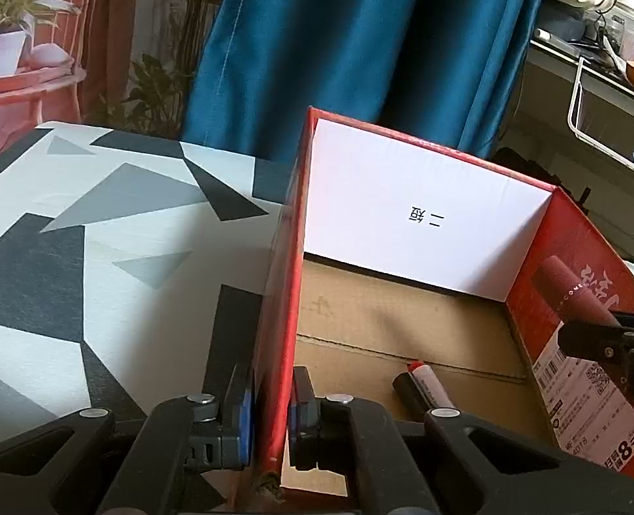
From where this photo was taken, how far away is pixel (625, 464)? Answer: 0.226 m
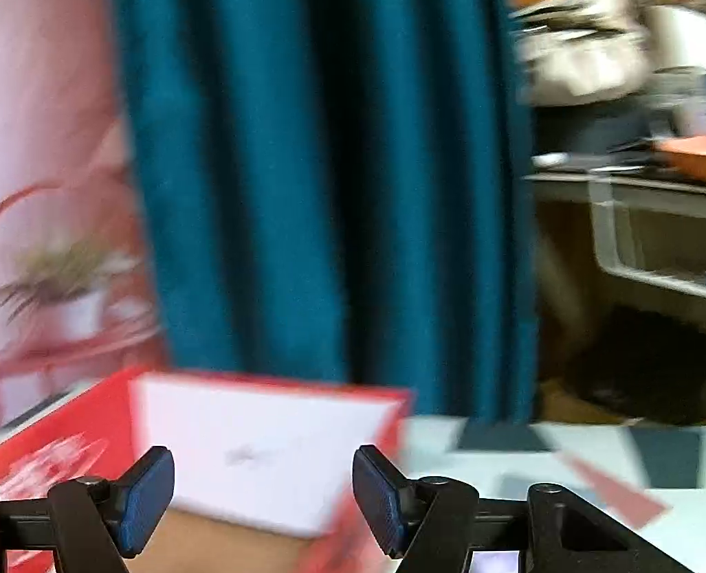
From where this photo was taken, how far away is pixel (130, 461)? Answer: 0.382 m
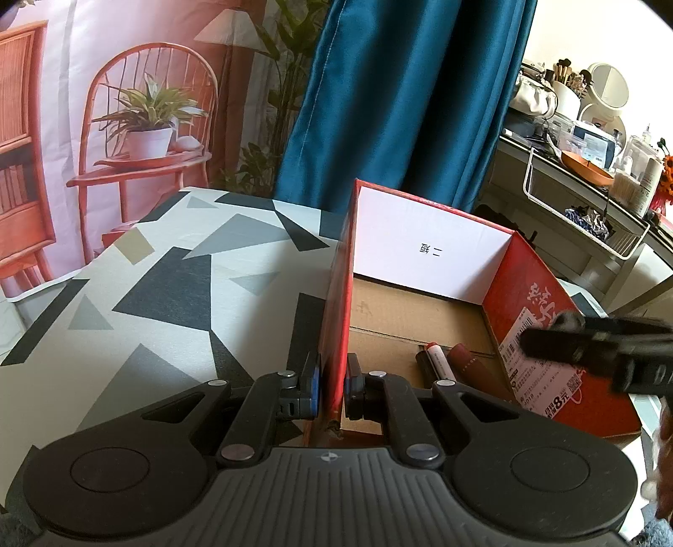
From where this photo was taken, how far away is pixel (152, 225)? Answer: 0.418 m
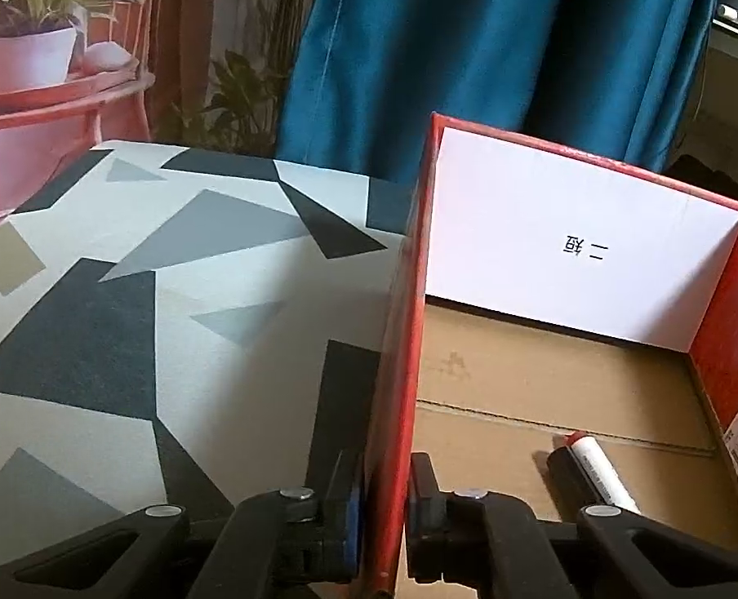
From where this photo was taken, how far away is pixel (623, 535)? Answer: 0.080 m
